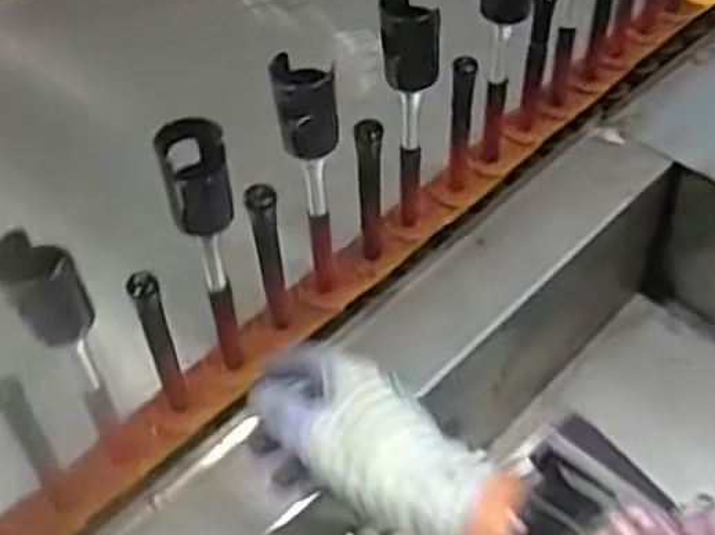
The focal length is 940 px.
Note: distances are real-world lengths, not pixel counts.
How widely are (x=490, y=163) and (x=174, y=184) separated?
351 millimetres

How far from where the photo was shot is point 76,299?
53.8 cm

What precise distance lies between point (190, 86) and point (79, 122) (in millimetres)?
140

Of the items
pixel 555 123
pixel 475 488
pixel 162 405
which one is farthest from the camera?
pixel 555 123

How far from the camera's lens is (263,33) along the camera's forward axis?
3.553 ft

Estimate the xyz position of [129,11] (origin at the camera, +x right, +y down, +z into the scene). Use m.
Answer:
(-0.268, -0.300, 1.083)

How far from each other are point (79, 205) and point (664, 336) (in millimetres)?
681

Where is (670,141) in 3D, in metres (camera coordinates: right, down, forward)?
(0.292, -0.118, 0.894)

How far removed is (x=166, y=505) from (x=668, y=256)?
0.551 m

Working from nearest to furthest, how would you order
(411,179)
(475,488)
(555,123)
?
(475,488) < (411,179) < (555,123)

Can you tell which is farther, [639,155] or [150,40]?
[150,40]

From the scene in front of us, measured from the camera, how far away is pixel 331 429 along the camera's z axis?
0.480 metres

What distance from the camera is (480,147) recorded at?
0.839 m

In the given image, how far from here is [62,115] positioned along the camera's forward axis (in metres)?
1.102

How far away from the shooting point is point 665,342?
0.978 m

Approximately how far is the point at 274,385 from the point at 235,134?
2.121ft

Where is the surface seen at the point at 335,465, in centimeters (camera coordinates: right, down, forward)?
(-1.1, 9.7, 47.1)

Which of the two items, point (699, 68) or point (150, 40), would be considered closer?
point (699, 68)

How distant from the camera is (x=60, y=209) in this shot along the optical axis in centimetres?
112.7

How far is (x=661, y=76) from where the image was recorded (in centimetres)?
96.0

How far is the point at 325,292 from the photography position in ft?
2.508

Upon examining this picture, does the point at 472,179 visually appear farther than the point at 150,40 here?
No

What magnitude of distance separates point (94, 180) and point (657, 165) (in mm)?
645
